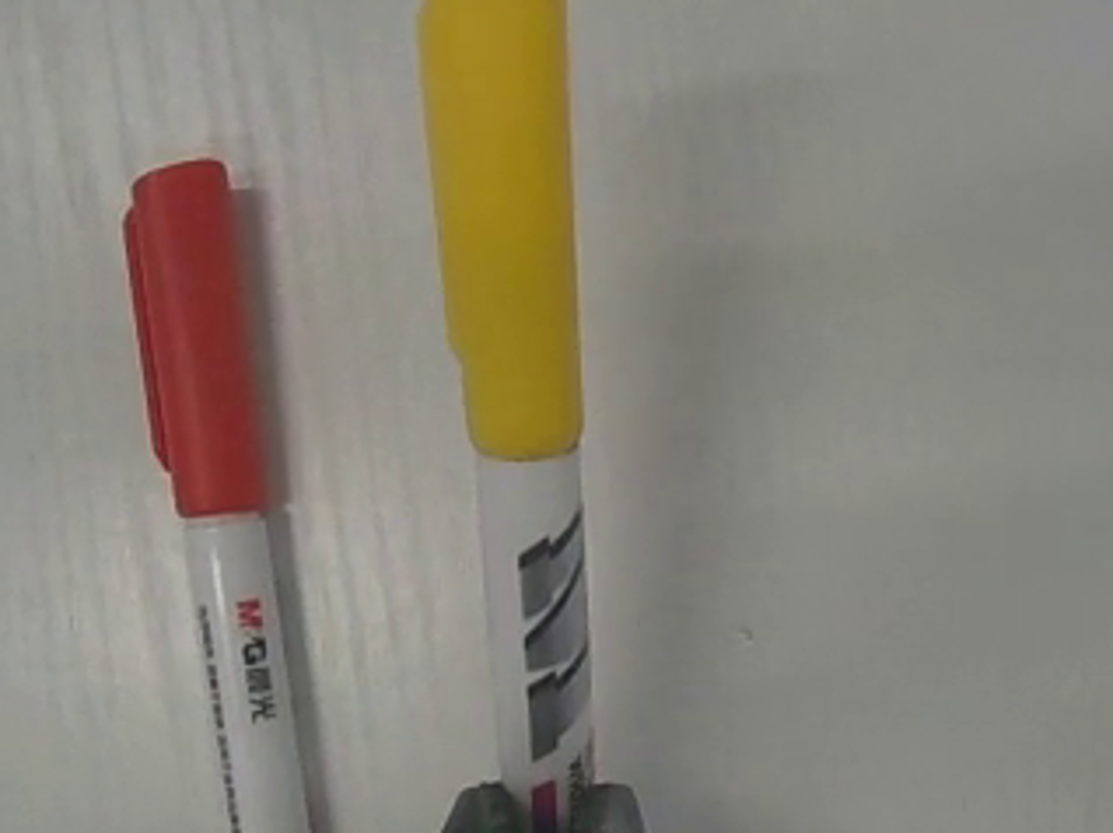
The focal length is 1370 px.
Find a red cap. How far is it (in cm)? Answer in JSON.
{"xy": [180, 232], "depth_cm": 15.9}
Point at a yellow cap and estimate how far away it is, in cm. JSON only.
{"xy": [491, 29], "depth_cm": 9.4}
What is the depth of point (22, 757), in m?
0.17
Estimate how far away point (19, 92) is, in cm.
16.8
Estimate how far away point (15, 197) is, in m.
0.17
